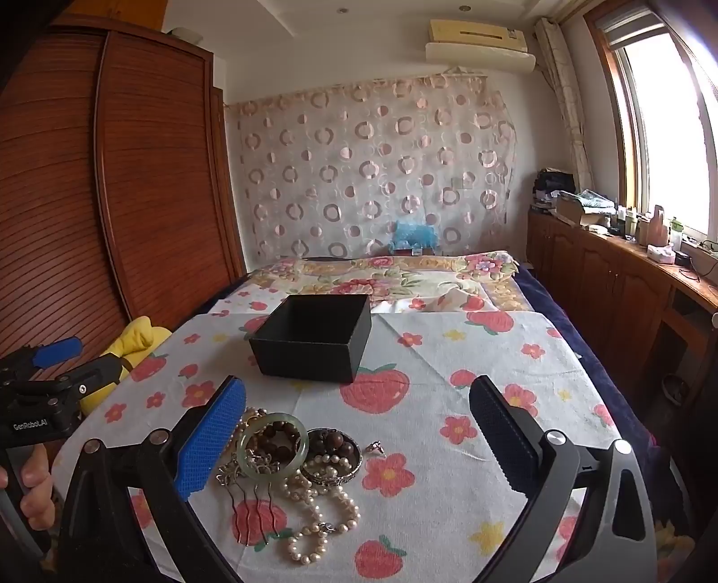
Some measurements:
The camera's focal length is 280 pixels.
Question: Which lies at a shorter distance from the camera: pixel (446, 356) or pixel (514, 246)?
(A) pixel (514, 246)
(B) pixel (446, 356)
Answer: (B)

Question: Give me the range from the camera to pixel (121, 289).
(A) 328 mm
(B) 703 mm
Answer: (B)

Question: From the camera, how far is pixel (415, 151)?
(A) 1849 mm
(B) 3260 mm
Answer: (A)

